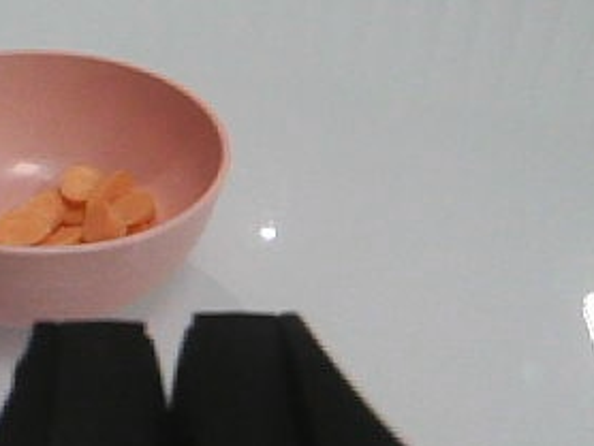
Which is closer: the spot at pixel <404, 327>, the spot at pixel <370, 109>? the spot at pixel <404, 327>
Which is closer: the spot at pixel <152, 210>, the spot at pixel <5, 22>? the spot at pixel <152, 210>
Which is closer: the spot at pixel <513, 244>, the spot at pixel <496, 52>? the spot at pixel <513, 244>
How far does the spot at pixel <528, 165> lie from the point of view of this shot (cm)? 50.2 centimeters
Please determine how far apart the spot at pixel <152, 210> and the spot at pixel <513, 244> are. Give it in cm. 15.1 centimeters
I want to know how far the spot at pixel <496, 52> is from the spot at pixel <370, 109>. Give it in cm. 11.3 centimeters
